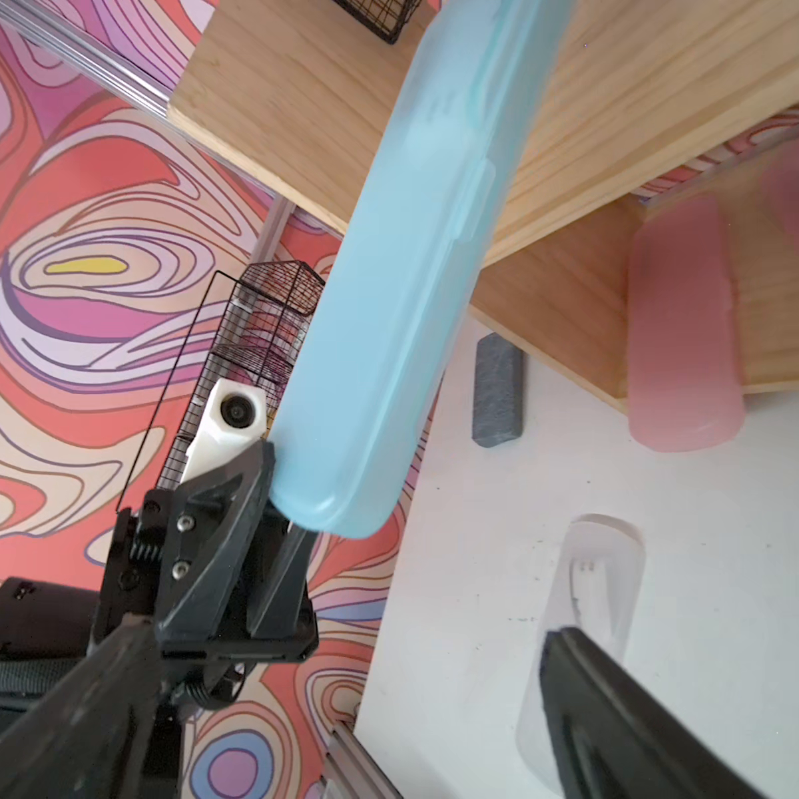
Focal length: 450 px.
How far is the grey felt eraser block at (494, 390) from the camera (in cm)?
63.4
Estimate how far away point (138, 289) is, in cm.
65.4
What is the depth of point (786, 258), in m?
0.33
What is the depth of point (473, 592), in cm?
56.5
